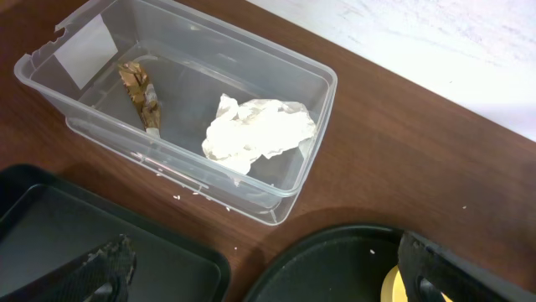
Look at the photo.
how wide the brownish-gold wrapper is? 3.4 centimetres.
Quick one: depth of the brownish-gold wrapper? 38.4 centimetres.
